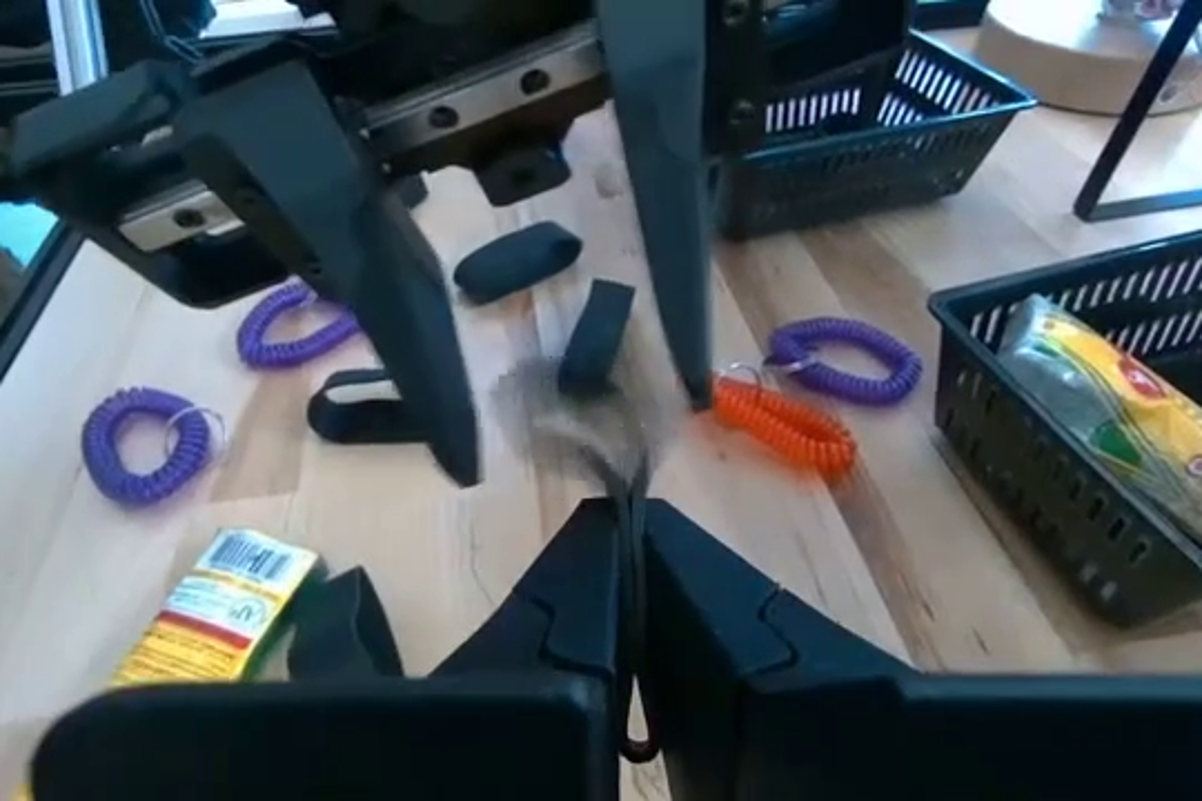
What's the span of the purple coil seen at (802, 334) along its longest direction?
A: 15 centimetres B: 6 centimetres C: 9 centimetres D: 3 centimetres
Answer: B
